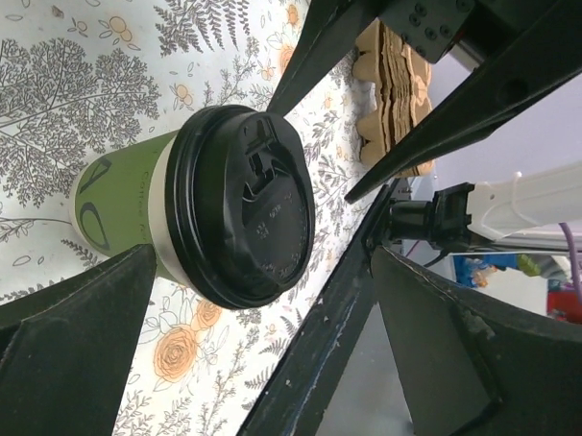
Relative to the jaws, the side-to-side position of the lid at (239, 191) is 0.9 cm to the left.
To be level with the lid at (239, 191), the gripper must still advance 1.2 cm.
